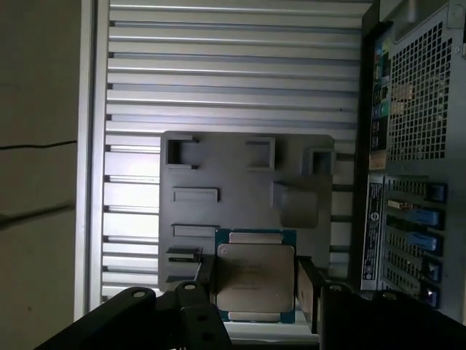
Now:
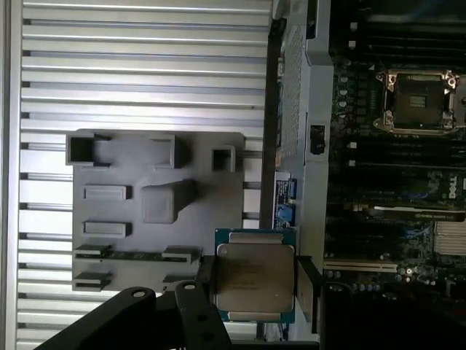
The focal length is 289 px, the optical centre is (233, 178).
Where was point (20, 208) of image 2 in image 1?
[103, 211]
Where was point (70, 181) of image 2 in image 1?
[156, 184]
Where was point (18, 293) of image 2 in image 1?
[102, 296]
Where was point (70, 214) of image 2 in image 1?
[155, 217]
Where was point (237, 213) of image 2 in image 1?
[327, 216]
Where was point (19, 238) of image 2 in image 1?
[103, 241]
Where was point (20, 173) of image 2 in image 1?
[104, 175]
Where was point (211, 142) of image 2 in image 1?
[301, 145]
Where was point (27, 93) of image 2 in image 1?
[112, 95]
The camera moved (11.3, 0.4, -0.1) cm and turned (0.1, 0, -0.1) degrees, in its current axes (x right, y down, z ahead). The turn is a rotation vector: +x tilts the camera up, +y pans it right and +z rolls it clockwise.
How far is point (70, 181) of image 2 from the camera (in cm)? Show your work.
Match in image 1: (156, 184)
Lens distortion: small
With the camera's turn undone = (156, 184) rotated by (-0.1, 0, 0.1) degrees = (156, 184)
Disparity in x = 156 - 70 = 86 px
Pixels from centre = 156 - 233 = -77 px
Depth = (focal length * move right - pixels from centre * move ahead) / disparity = (289 * 11.3 - (-77) * (-0.1)) / 86 = (3265.7 - 7.7) / 86 = 3258 / 86 = 37.9 cm
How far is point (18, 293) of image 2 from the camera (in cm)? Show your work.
Match in image 1: (102, 296)
Lens distortion: small
With the camera's turn undone = (102, 296) rotated by (-0.1, 0, 0.1) degrees = (102, 296)
Disparity in x = 102 - 18 = 84 px
Pixels from centre = 102 - 233 = -131 px
Depth = (focal length * move right - pixels from centre * move ahead) / disparity = (289 * 11.3 - (-131) * (-0.1)) / 84 = (3265.7 - 13.1) / 84 = 3252.6 / 84 = 38.7 cm
